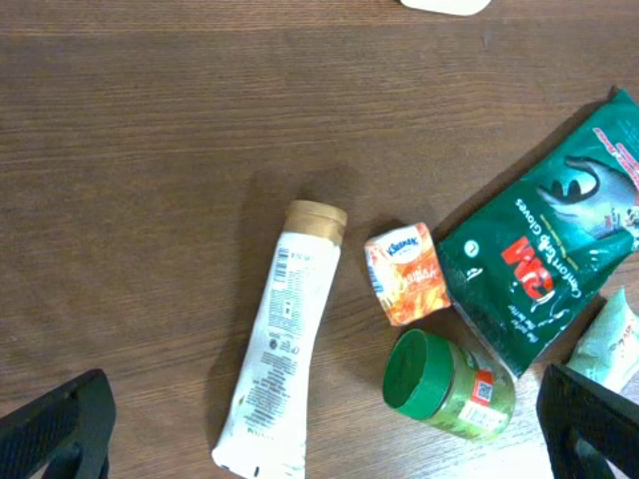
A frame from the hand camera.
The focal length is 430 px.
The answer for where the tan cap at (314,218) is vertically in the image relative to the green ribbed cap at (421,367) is up.
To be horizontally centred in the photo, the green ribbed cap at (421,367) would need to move left.
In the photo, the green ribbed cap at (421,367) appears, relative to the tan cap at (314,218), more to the right.
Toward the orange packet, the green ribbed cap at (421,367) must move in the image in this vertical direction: up.
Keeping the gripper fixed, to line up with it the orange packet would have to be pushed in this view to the left.
